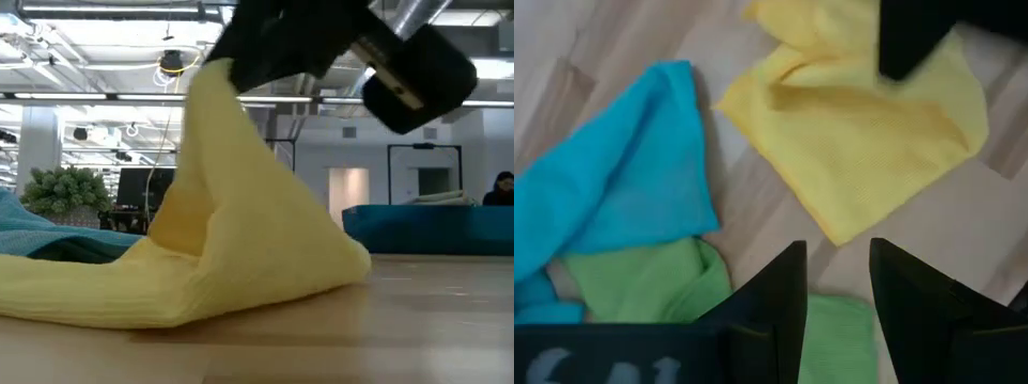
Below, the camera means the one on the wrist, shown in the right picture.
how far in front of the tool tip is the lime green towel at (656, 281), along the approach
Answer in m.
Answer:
0.128 meters.
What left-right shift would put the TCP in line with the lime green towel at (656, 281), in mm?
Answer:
123 millimeters left.
